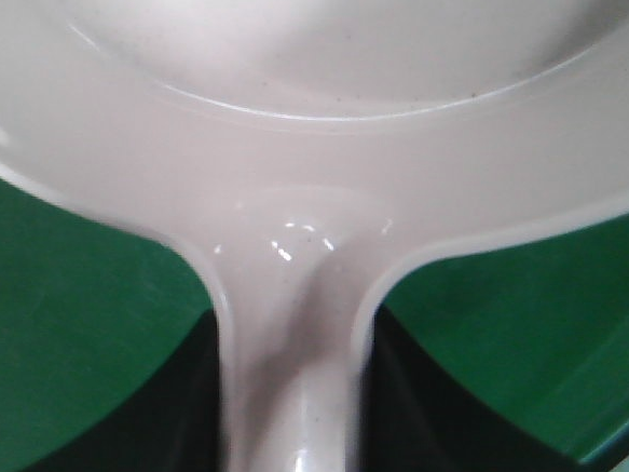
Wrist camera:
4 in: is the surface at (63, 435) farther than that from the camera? Yes
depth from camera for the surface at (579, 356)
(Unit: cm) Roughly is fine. Somewhere near 20 cm.
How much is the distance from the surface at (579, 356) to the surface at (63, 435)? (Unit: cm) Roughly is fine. About 23 cm, straight-line.
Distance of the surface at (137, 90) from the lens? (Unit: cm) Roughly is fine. Somewhere near 14 cm.
